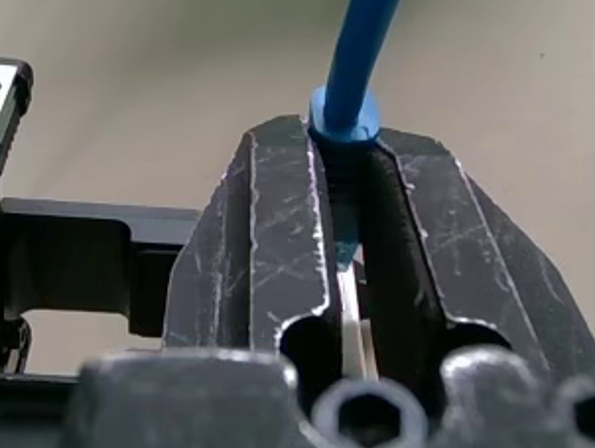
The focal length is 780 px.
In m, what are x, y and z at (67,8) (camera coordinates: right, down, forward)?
(-0.085, -0.080, 0.278)

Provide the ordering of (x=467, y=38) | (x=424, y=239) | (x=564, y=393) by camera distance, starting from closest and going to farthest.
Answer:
(x=564, y=393) < (x=424, y=239) < (x=467, y=38)

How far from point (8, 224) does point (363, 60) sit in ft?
0.268

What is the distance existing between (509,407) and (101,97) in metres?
0.211

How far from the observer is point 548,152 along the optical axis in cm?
15.9

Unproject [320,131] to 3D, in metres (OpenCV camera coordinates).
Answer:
(0.003, -0.011, 0.090)

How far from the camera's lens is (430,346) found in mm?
68

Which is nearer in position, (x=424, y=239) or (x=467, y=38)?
(x=424, y=239)

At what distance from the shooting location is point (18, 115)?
14.7 centimetres

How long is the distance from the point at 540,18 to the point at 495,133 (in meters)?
0.032

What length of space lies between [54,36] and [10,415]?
19.1 cm

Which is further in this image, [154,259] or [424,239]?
[154,259]

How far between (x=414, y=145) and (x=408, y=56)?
106 millimetres

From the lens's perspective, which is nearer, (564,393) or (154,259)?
(564,393)

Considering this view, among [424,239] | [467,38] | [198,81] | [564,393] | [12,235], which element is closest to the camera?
[564,393]

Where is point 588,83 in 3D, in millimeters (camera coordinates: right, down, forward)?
(61, -30, 162)

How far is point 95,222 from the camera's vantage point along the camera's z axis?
14.1cm

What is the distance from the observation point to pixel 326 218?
0.250ft

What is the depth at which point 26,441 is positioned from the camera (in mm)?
113

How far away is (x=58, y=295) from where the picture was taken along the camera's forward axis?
149mm

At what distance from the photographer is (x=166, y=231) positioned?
0.145 m

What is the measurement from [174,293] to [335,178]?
1.21 inches

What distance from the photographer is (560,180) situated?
0.155m
